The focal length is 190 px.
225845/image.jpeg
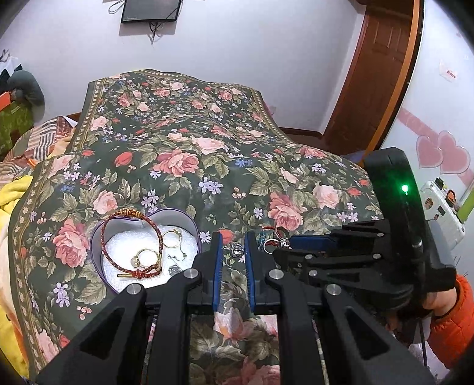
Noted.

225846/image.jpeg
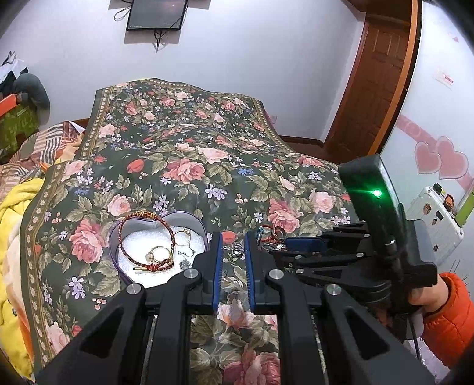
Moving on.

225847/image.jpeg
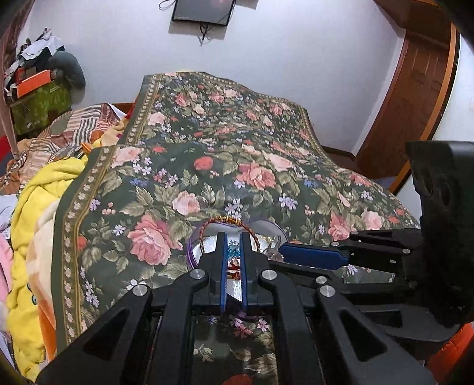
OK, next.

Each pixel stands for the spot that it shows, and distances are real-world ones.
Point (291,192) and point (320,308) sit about 8 inches from each other.
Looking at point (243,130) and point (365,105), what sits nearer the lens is point (243,130).
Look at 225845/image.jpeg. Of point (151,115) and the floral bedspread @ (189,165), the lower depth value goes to the floral bedspread @ (189,165).
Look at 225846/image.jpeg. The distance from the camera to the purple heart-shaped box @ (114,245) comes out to 6 inches.
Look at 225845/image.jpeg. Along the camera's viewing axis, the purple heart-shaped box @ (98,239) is 5 inches out.
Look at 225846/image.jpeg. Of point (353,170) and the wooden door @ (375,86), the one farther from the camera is the wooden door @ (375,86).
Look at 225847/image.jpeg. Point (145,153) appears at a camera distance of 10 inches.
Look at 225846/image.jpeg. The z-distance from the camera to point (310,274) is 5 inches.
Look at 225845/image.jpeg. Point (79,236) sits 6 inches from the camera.
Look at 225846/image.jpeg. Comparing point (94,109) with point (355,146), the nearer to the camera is point (94,109).
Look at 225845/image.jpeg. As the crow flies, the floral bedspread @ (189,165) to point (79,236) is 6 inches.
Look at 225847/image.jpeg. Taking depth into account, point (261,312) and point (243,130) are 18 inches apart.
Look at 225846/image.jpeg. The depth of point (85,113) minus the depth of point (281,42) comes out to -8 inches.
